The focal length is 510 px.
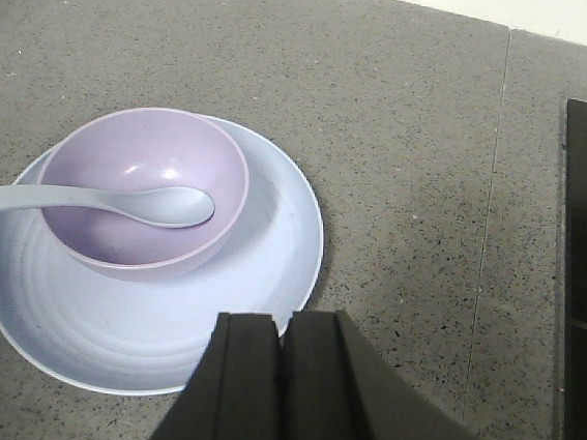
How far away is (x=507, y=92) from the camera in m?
0.50

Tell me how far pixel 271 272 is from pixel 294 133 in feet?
0.48

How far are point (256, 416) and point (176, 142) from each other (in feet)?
1.05

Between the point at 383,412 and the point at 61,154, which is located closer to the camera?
the point at 383,412

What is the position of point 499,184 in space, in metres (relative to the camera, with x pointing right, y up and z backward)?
(0.169, 0.029, -0.429)

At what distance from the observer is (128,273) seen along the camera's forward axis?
0.30 m

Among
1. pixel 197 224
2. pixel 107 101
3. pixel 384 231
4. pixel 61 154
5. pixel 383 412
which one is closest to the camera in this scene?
pixel 383 412

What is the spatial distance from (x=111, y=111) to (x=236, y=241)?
0.589 feet

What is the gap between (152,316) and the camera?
331 mm

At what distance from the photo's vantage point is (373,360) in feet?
0.30

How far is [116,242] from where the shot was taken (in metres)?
0.35

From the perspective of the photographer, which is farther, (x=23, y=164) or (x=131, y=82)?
(x=131, y=82)

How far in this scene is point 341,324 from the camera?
4.14 inches

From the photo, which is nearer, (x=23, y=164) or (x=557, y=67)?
(x=23, y=164)

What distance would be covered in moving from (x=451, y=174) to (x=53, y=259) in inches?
12.30

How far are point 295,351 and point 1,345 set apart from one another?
11.47 inches

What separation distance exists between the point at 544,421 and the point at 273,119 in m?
0.30

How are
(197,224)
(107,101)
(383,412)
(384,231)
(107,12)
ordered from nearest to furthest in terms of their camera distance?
(383,412) → (197,224) → (384,231) → (107,101) → (107,12)

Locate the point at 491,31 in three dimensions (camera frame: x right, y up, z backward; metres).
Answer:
(0.211, 0.201, -0.556)

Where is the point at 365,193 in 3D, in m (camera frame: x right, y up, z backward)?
(0.058, 0.022, -0.412)

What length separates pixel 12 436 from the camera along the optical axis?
0.29 meters

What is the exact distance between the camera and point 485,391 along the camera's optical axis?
0.33m

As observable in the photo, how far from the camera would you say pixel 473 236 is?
0.40 metres
